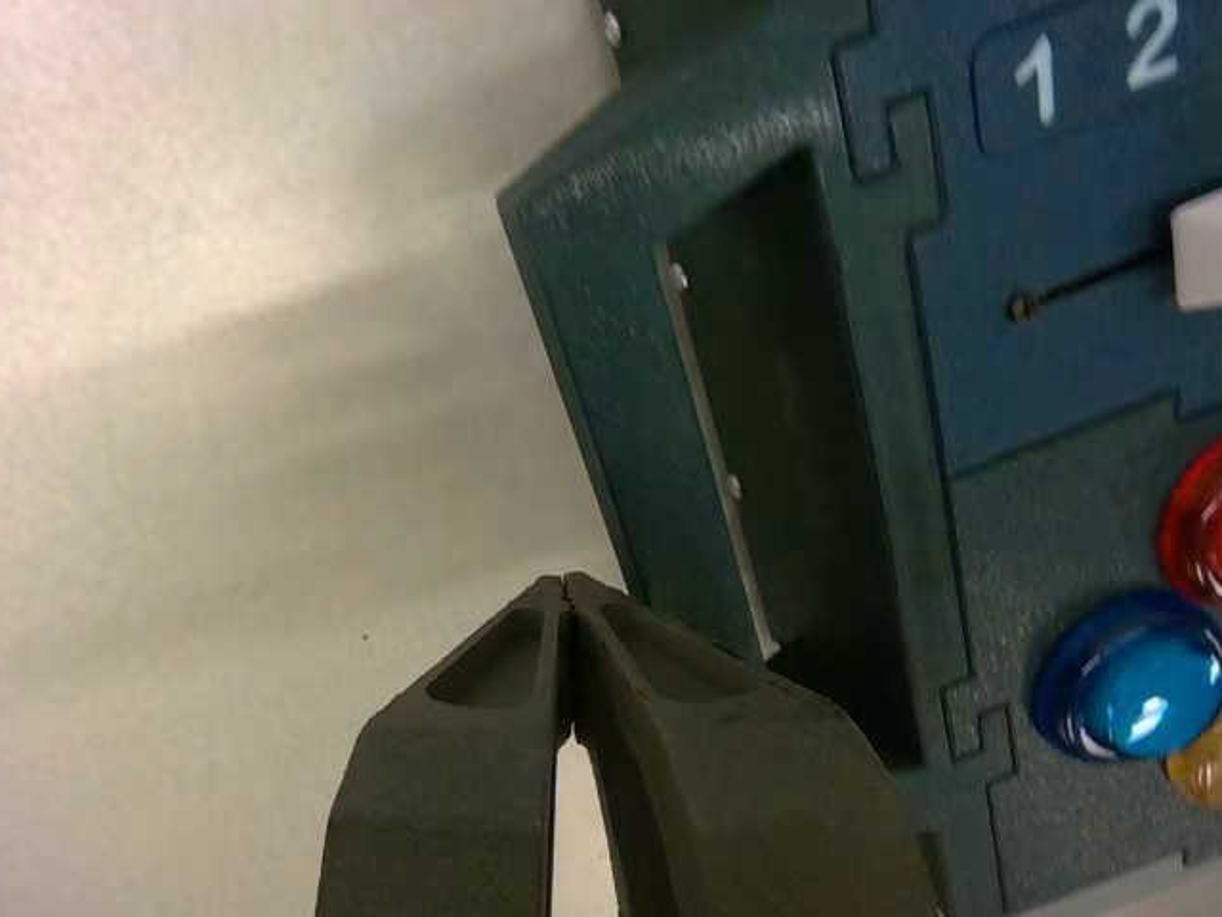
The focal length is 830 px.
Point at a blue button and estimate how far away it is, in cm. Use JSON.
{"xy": [1129, 692], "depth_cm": 13.8}
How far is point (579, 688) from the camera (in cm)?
12.6
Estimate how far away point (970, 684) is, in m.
0.144
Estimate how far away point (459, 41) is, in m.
0.175
